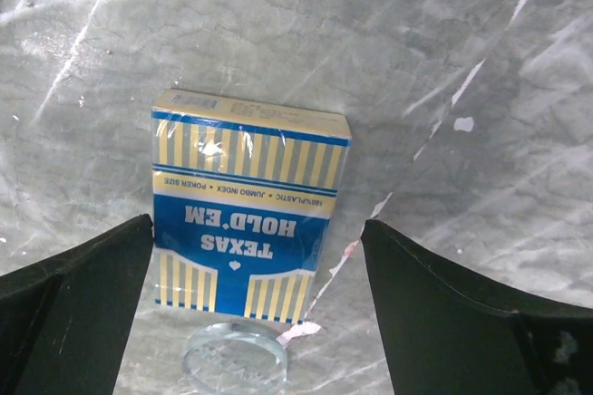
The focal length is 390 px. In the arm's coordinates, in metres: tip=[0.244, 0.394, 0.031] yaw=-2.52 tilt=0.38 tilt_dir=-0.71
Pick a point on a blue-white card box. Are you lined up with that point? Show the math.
Blue-white card box: at (247, 200)
Where the gripper would land: (255, 225)
Error right in the picture ≈ -0.001 m
Error up in the picture ≈ 0.017 m
Picture right, in the arm's axes = (cos(yaw), sin(yaw)) = (cos(-2.52), sin(-2.52)) = (-0.813, -0.582)
Picture up, in the arm's axes = (-sin(yaw), cos(yaw)) = (0.582, -0.813)
Move = error right · picture right + error up · picture up = -0.001 · (-0.813, -0.582) + 0.017 · (0.582, -0.813) = (0.011, -0.013) m
Target = tip + move = (0.244, 0.394) + (0.011, -0.013) = (0.255, 0.381) m
Distance to move = √(0.011² + (-0.013)²) = 0.017 m
Lined up (within 0.02 m)? 0.017 < 0.02, so yes
